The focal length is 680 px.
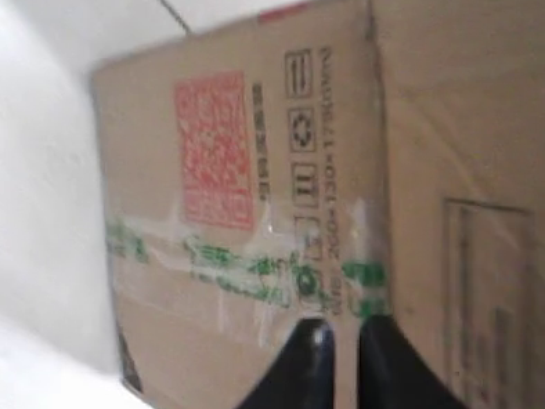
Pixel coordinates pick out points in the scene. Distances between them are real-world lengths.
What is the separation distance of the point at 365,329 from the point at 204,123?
0.107 metres

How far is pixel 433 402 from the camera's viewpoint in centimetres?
8.5

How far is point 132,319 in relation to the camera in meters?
0.275

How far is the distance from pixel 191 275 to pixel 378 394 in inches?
5.39

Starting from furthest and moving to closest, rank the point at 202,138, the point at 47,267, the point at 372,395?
the point at 47,267 → the point at 202,138 → the point at 372,395

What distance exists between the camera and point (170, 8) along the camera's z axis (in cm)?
30.2

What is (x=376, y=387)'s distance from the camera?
0.307ft

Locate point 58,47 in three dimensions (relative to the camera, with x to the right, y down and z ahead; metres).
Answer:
(-0.082, -0.061, 0.274)

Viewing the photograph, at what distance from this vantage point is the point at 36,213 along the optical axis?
27.5 centimetres

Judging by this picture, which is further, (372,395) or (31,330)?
(31,330)

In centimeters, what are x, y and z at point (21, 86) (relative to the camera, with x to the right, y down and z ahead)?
(-9.4, -4.4, 26.7)

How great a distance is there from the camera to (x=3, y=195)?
0.267m

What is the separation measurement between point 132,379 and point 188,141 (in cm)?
12.3

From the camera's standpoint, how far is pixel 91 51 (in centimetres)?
28.2

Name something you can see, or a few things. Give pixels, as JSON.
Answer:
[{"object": "green-printed tape", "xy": [230, 264]}]

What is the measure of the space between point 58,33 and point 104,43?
0.72 inches

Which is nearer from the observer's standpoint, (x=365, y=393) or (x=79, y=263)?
(x=365, y=393)

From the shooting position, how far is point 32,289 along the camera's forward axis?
277 millimetres
